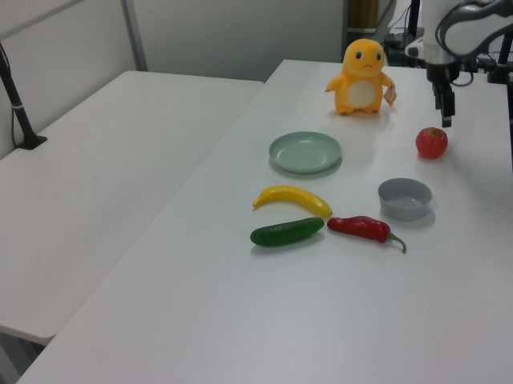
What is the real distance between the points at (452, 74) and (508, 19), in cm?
24.2
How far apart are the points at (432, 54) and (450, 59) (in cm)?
4.4
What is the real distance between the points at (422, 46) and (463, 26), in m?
0.186
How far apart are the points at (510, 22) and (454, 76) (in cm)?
24.5
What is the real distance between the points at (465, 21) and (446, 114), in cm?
26.9
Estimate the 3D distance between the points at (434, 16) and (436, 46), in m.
0.071
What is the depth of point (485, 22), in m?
0.945
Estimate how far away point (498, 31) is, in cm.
94.2
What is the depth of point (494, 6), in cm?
92.6
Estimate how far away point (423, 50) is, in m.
1.152
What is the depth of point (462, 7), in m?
1.001
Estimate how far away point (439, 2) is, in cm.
105.1
